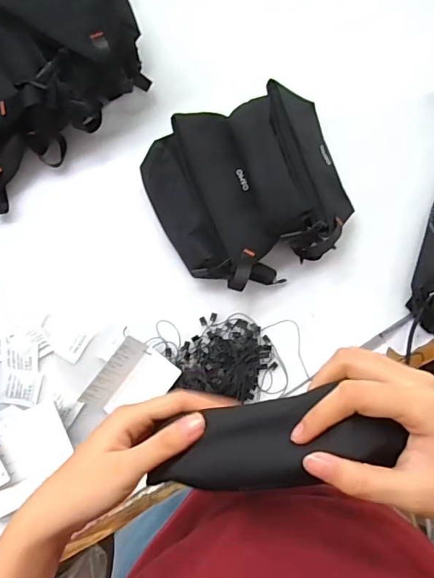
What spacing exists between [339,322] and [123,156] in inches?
13.76

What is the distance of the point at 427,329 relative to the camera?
1.853 feet

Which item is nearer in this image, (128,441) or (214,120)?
(128,441)

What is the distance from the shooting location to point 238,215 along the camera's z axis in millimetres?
515

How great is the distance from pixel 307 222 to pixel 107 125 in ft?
0.959

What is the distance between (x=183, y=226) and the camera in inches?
20.32

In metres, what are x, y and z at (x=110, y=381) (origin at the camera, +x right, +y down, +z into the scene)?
(-0.121, 0.105, 0.500)

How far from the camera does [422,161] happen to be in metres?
0.593

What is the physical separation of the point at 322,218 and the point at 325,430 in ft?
0.986

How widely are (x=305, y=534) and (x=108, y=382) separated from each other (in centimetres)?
27.9

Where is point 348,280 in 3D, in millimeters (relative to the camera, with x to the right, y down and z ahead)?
(169, -11, 560)

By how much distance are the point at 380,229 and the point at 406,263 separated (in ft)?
0.181

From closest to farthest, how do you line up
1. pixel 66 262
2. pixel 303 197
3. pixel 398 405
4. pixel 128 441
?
pixel 398 405 → pixel 128 441 → pixel 303 197 → pixel 66 262

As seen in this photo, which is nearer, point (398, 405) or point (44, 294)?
point (398, 405)

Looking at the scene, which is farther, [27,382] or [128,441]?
[27,382]

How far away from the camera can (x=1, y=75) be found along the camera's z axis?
48.4 centimetres

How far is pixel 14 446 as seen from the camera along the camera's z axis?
1.597ft

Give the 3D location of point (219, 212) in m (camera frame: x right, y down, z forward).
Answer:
(0.003, -0.090, 0.514)

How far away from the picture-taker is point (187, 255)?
1.725 ft

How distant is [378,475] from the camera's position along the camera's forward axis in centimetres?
23.0

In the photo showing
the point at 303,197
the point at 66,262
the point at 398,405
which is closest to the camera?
the point at 398,405

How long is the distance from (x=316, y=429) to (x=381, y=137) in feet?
1.659

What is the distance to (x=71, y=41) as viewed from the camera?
46.8 centimetres
